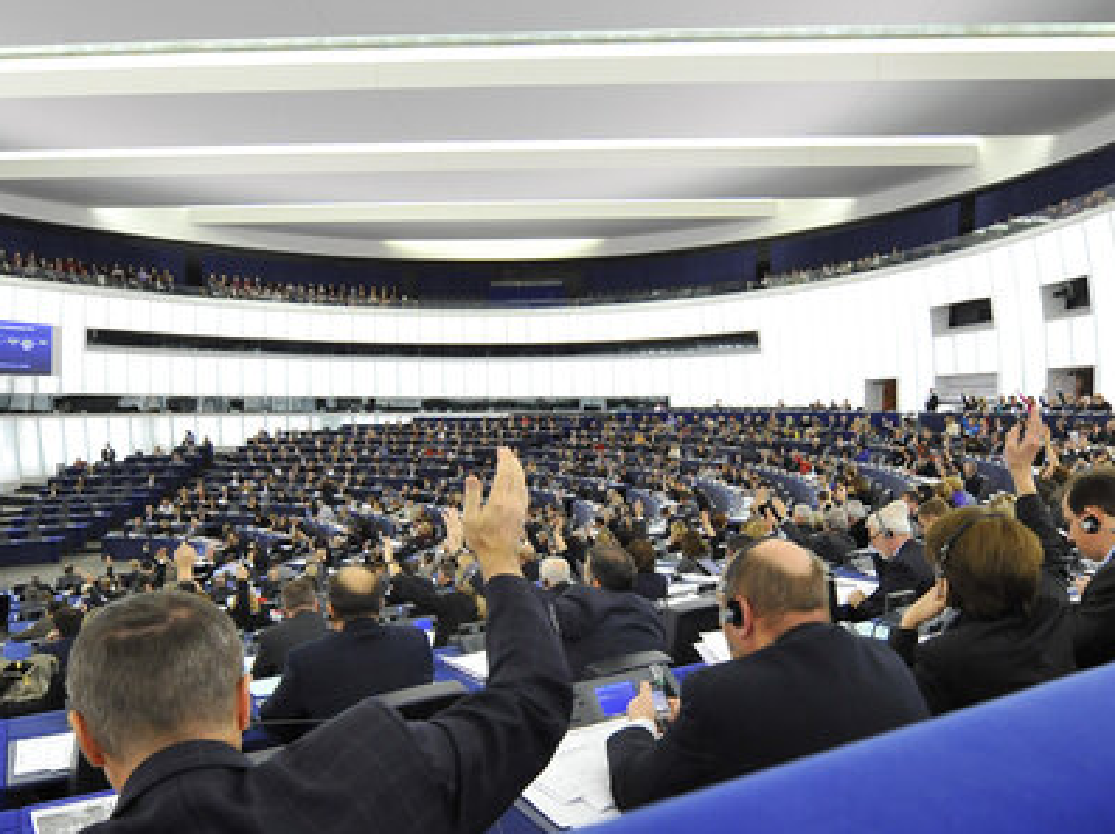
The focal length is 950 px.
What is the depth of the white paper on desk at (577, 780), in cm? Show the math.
Endpoints: (579, 727), (578, 828)
Physical span ≈ 27.1 cm
Span in pixels = sqrt((579 - 578)^2 + (828 - 727)^2) = 101 px
Distance from the camera = focal length * physical span / span in pixels = 950 * 27.1 / 101 = 254.9 cm
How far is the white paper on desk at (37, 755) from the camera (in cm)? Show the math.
Endpoints: (7, 763), (76, 753)
Physical span ≈ 22.1 cm
Span in pixels = sqrt((76 - 7)^2 + (763 - 753)^2) = 70 px
Distance from the camera = focal length * physical span / span in pixels = 950 * 22.1 / 70 = 299.9 cm
